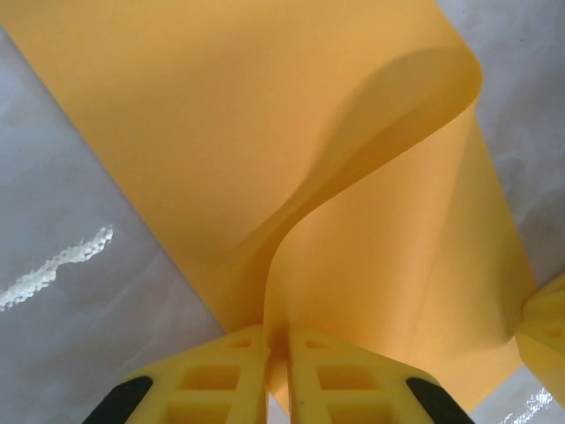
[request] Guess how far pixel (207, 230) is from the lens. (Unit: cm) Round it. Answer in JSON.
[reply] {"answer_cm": 9}
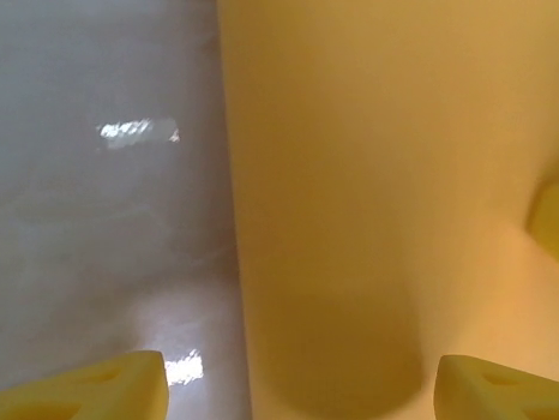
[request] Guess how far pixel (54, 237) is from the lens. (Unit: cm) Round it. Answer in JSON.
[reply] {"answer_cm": 9}
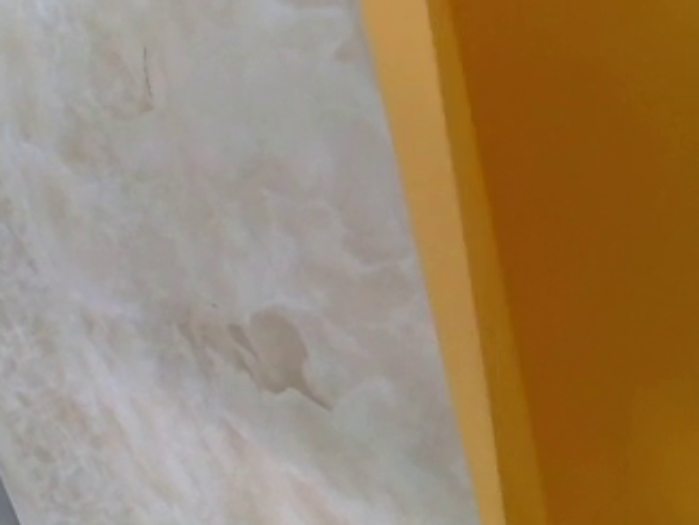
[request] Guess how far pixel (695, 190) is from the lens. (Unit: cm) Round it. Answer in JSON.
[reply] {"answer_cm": 11}
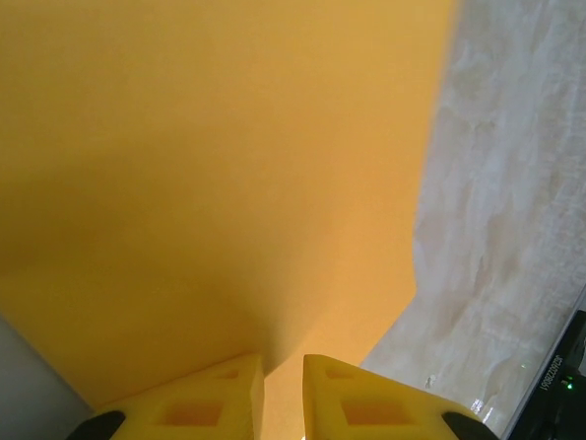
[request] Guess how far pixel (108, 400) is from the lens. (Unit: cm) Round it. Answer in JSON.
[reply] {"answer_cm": 7}
